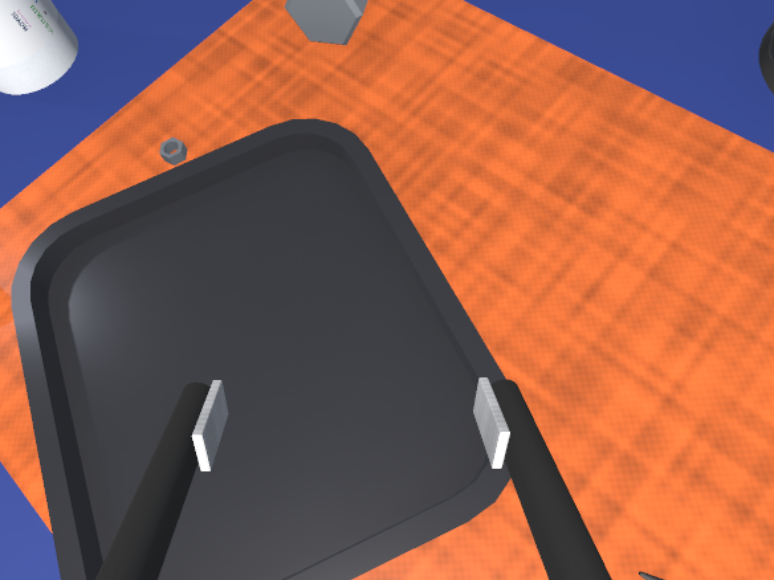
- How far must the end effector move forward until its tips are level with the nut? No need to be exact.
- About 11 cm, forward only.
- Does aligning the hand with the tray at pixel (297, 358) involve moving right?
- no
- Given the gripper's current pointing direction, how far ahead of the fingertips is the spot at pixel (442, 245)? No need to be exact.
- Roughly 6 cm.
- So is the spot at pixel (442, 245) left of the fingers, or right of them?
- Going by the photo, right.
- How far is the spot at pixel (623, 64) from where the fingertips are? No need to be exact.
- 18 cm.
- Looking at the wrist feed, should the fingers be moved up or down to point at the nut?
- Up.
